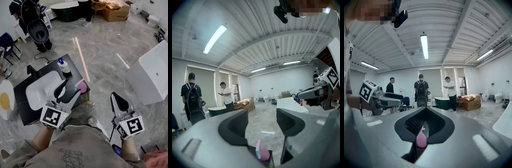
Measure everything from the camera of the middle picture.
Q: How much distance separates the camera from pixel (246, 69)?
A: approx. 3.62 m
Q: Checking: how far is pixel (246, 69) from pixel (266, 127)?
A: approx. 3.58 m
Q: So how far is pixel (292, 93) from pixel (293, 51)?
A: approx. 3.13 m
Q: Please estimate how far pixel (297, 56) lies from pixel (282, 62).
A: approx. 1.20 m
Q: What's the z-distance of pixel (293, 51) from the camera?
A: approx. 1.86 m
